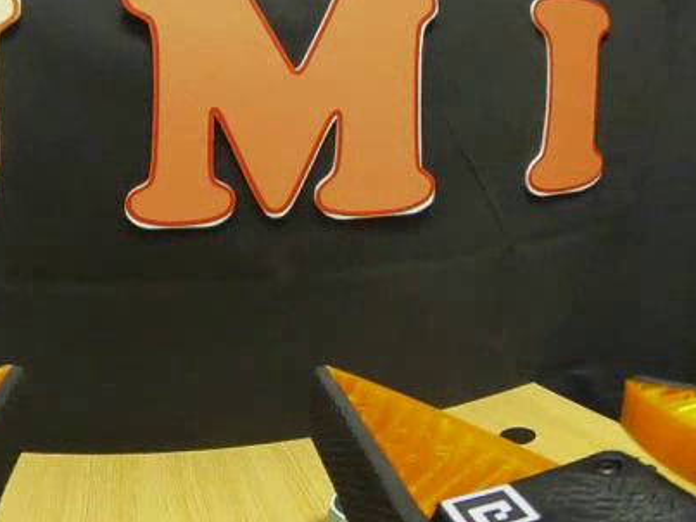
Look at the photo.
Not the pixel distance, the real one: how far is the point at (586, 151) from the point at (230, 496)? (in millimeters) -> 647 mm
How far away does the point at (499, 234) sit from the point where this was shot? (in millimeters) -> 683 mm
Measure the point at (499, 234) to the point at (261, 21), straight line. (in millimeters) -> 405 mm
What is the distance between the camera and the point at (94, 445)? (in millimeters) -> 590 mm
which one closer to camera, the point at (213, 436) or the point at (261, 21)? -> The point at (261, 21)
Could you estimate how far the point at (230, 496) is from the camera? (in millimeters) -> 572 mm
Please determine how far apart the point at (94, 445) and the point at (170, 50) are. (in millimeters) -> 523 mm
